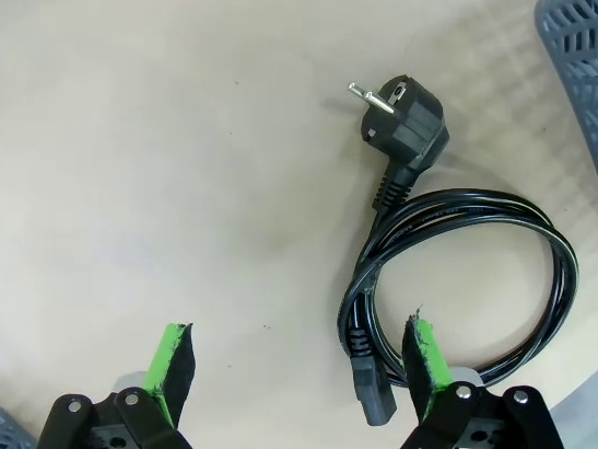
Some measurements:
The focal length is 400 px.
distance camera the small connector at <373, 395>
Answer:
Its depth is about 0.207 m.
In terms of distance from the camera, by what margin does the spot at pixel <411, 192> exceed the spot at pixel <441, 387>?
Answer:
by 0.106 m
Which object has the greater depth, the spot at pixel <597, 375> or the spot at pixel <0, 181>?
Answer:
I'd go with the spot at pixel <597, 375>.
